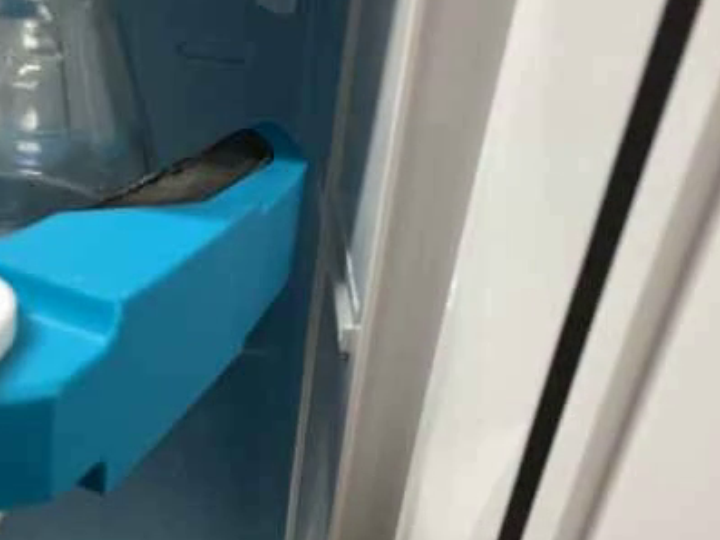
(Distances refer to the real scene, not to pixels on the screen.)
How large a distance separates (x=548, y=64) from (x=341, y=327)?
0.259 feet

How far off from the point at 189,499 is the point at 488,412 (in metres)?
0.206

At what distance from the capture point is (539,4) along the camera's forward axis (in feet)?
0.384

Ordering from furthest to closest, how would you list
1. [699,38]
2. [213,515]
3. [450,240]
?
[213,515]
[450,240]
[699,38]

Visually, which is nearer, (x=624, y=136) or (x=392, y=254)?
(x=624, y=136)

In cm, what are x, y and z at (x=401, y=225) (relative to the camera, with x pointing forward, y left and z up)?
(15.2, -0.8, 0.9)

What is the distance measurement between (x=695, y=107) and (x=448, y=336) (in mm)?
71

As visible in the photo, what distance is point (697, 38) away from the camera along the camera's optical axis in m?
0.093

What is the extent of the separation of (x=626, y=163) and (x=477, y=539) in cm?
8.2

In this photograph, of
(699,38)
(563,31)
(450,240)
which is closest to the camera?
(699,38)

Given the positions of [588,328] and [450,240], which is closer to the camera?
[588,328]

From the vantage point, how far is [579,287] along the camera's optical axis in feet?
0.387

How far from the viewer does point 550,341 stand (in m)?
0.126

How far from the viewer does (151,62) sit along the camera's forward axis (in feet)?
1.106

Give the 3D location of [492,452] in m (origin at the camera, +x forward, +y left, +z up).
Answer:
(0.145, -0.024, -0.033)

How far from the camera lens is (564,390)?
0.125m

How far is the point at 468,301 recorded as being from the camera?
146 mm

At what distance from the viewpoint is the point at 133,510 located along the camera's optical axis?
31.3cm

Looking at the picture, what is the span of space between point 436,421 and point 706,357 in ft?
0.224

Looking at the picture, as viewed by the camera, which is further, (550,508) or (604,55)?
(550,508)

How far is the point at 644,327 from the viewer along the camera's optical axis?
0.111m

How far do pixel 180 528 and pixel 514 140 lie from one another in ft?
0.791

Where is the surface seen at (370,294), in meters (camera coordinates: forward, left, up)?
(0.161, -0.002, -0.005)
